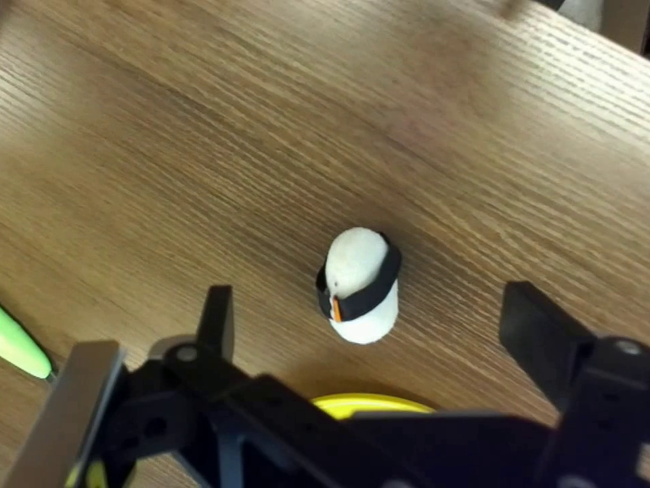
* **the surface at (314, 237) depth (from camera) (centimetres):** 25.4
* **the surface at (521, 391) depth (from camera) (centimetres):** 26.1
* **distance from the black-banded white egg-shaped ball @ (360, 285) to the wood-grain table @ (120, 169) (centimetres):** 14.1
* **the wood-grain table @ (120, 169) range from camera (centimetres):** 25.9
